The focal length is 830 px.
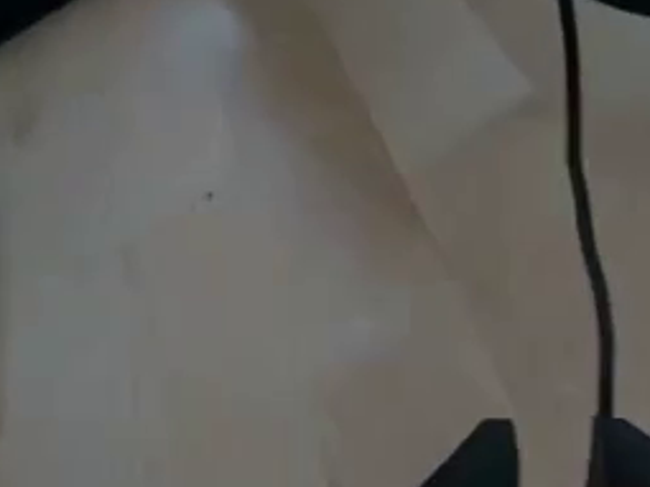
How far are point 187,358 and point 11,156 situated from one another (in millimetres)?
156

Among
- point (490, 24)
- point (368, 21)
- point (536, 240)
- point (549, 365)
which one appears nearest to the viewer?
point (549, 365)

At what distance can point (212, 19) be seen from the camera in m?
0.334

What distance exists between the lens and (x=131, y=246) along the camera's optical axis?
0.265 m

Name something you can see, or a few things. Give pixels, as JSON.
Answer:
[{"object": "cord", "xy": [597, 284]}]

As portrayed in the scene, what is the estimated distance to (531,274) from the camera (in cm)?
18.2

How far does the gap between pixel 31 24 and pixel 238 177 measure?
0.655 ft

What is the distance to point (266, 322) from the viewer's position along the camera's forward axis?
21.5 cm

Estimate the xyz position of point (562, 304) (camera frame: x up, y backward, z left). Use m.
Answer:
(-0.013, -0.172, -0.051)

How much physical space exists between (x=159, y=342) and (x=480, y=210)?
0.305ft

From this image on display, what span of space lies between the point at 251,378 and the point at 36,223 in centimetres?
12.8

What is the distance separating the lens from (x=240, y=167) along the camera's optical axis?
26.3cm

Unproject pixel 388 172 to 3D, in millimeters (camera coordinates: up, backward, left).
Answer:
(19, -228, -18)

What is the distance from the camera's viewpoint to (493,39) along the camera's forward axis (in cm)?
24.2

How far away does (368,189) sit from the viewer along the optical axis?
22.7 cm

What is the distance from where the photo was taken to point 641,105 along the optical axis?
197 millimetres

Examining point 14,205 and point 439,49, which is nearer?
point 439,49

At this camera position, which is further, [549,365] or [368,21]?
[368,21]
